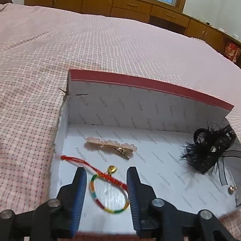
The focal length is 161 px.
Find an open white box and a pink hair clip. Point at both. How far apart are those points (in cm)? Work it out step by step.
Open white box: at (134, 102), depth ≈ 21.6 cm
Pink hair clip: at (110, 146), depth ≈ 20.9 cm
Difference in the image plane ≈ 6.7 cm
Depth difference = 21.6 − 20.9 = 0.7 cm
Distance = √(difference in the image plane² + depth difference²) = √(6.7² + 0.7²) = 6.7 cm
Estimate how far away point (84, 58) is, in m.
0.371
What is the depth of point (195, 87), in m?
0.384
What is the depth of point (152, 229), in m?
0.060
